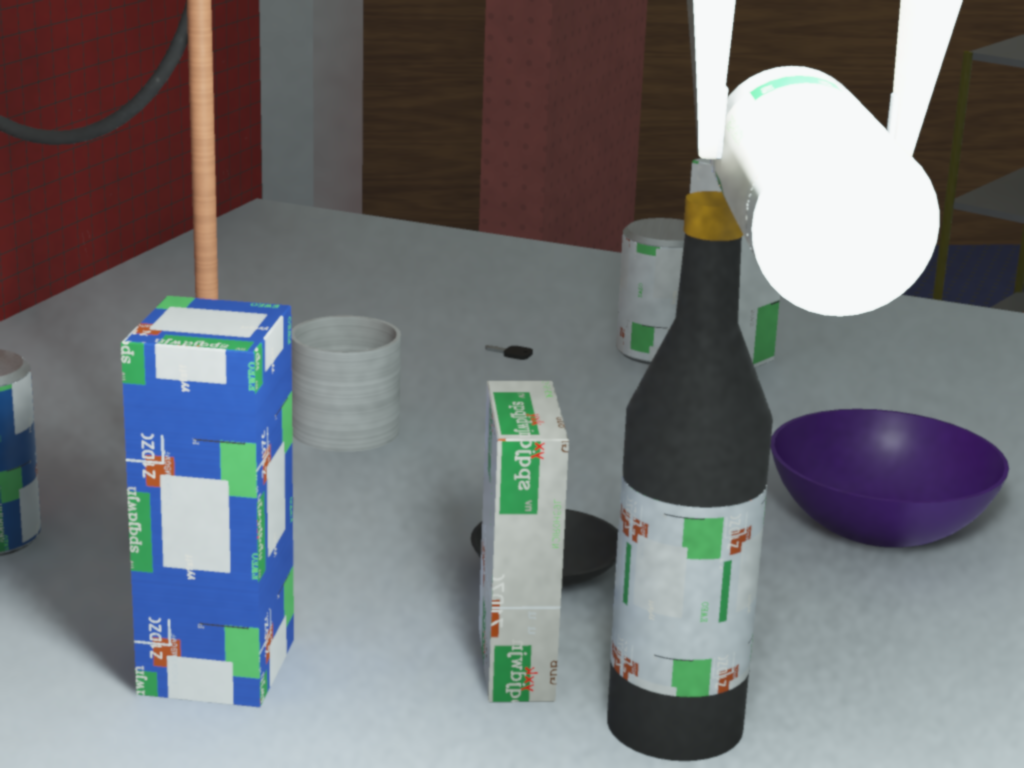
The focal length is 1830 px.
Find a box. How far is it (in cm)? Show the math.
Pixel: (522, 540)
Endpoints: (518, 701), (528, 381)
Size in pixels = √((528 − 518)² + (701 − 381)²) = 320 px
True size ≈ 18.0 cm
Distance from the camera = focal length × true size / size in pixels = 1830 × 18.0 / 320 = 102.9 cm
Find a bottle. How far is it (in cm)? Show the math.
Pixel: (691, 514)
Endpoints: (622, 470), (766, 481)
Size in pixels = √((766 − 622)² + (481 − 470)²) = 144 px
True size ≈ 7.4 cm
Distance from the camera = focal length × true size / size in pixels = 1830 × 7.4 / 144 = 94.0 cm
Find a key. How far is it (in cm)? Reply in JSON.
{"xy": [512, 351], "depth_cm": 155.1}
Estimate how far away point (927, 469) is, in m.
1.301
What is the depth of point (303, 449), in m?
1.351
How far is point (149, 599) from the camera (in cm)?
99.9
